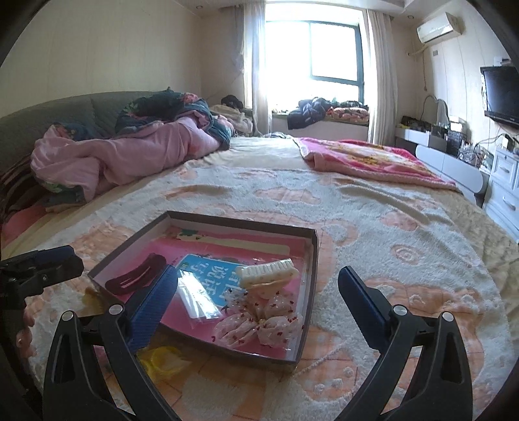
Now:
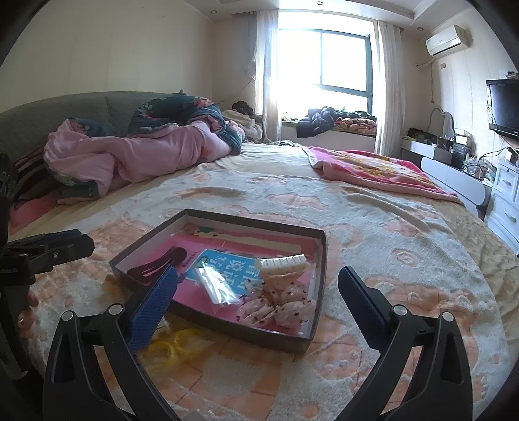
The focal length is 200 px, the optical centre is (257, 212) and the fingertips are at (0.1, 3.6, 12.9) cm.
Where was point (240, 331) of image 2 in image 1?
[219, 351]
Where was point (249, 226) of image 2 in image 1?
[234, 227]
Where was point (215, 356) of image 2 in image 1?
[194, 375]
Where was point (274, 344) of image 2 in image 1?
[258, 364]
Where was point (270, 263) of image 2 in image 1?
[252, 271]
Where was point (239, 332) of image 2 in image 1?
[218, 351]
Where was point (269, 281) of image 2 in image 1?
[253, 290]
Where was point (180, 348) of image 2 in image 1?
[157, 368]
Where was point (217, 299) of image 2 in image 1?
[195, 313]
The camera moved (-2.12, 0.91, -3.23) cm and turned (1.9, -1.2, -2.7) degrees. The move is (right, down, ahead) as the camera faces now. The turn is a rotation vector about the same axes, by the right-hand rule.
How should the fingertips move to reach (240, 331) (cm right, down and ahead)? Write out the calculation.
Same point in image 1: (219, 351)
Lens distortion: too large to triangulate
Depth by eye ≈ 17.7 cm
Right of the camera ≈ -1.7 cm
Down from the camera ≈ 12.1 cm
From the fingertips = (right, down, depth) − fingertips = (-1.7, 12.1, 17.7) − (0.1, 3.6, 12.9) = (-1.8, 8.5, 4.8) cm
Would the fingertips close on that exact spot? no
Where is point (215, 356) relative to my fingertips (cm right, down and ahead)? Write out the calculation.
Same point in image 1: (194, 375)
Lens distortion: too large to triangulate
Depth by eye ≈ 16.7 cm
Right of the camera ≈ -4.5 cm
Down from the camera ≈ 15.2 cm
From the fingertips = (right, down, depth) − fingertips = (-4.5, 15.2, 16.7) − (0.1, 3.6, 12.9) = (-4.6, 11.6, 3.8) cm
Would the fingertips close on that exact spot? no
